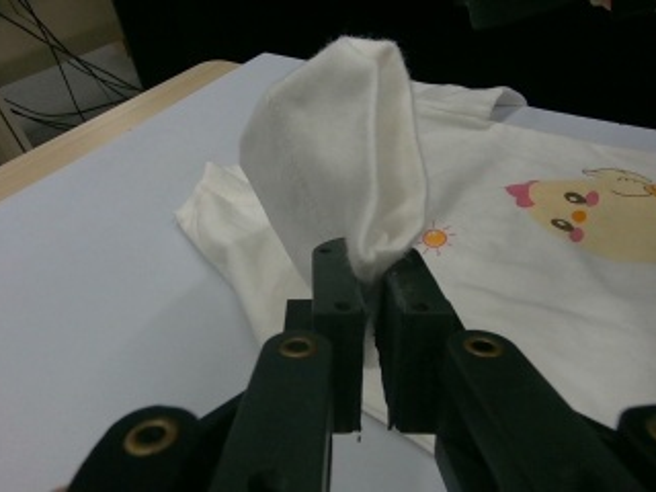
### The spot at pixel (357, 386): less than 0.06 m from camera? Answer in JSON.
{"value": false}

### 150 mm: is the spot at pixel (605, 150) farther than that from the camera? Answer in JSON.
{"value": true}

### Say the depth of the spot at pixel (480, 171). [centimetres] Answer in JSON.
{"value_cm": 31.9}

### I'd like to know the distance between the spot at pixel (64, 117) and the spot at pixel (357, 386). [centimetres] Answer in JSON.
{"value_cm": 207.6}

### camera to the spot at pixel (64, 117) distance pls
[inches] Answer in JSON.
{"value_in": 69.8}

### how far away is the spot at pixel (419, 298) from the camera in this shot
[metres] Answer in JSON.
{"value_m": 0.082}

